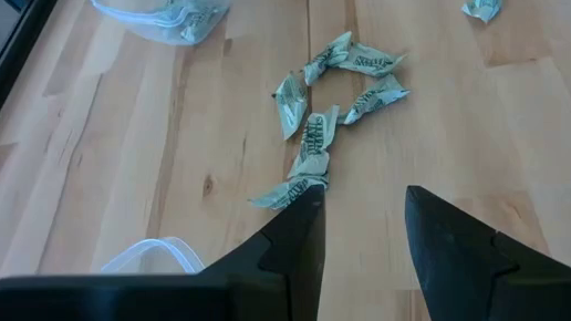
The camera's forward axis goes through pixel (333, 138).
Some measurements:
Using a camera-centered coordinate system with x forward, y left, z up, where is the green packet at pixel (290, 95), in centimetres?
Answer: (28.3, 3.4, 3.4)
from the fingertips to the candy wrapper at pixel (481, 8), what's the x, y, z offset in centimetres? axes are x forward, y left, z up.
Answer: (16.4, -10.3, 11.9)
